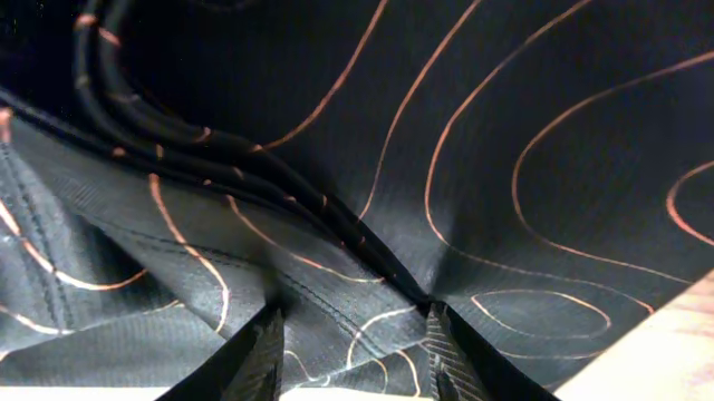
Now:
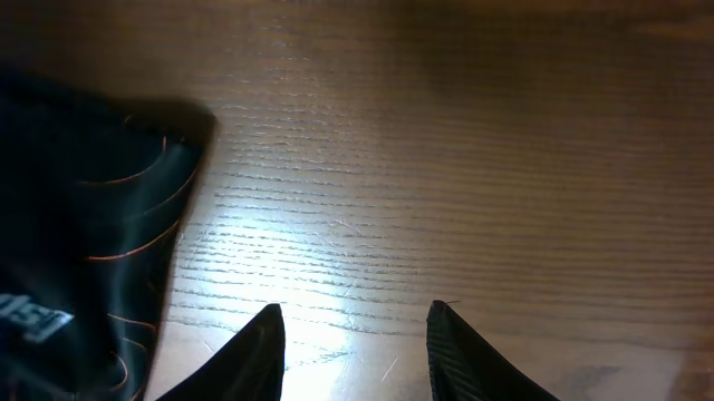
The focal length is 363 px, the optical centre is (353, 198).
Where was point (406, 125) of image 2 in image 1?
out of view
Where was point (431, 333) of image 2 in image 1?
on the gripper
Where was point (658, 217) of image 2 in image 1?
out of view
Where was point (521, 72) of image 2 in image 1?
out of view
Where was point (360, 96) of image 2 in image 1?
out of view
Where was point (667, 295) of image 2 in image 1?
out of view
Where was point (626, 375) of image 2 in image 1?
out of view
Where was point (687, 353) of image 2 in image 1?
out of view
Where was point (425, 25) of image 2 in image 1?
out of view
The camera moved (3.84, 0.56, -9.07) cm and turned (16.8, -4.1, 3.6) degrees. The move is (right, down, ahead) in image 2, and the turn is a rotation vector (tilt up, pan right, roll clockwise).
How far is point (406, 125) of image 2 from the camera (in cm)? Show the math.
In image 1: out of view, so can't triangulate
Estimated depth ≈ 17.4 cm
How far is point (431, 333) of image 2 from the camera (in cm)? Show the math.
In image 1: it moves with the camera, so can't triangulate
Estimated depth ≈ 9.2 cm
